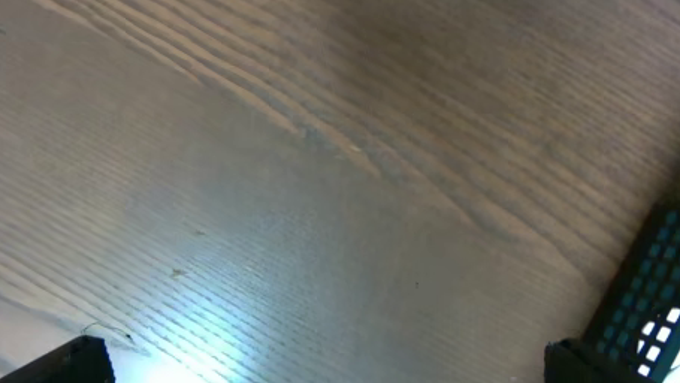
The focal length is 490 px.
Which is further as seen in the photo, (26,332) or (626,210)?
(626,210)

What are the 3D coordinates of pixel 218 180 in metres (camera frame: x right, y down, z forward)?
(-0.083, -0.008, 0.329)

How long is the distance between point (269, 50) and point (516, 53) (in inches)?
6.72

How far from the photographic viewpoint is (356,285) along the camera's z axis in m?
0.335

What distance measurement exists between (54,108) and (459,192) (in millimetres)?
284

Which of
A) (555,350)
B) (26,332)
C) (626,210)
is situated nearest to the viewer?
(555,350)

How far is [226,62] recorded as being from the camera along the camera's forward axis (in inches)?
12.96

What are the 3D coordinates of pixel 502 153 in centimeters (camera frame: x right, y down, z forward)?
(11.2, -2.6, 34.1)

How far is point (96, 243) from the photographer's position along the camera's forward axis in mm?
324

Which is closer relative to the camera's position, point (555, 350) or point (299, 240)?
point (555, 350)

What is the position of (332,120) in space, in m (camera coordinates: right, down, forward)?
(-0.006, -0.049, 0.334)

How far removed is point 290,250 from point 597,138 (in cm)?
22.7

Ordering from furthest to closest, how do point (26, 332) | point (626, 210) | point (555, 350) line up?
point (626, 210), point (26, 332), point (555, 350)

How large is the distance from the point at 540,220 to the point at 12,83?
1.232ft

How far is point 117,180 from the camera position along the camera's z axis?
0.325 meters

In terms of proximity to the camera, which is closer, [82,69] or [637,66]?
[82,69]

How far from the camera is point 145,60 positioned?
0.326 meters

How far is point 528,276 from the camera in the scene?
0.342 meters

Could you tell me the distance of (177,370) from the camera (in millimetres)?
328

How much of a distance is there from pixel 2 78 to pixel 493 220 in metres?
0.352

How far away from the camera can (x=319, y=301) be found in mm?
334

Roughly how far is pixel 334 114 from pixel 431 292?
0.458 ft

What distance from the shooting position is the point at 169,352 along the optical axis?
328mm
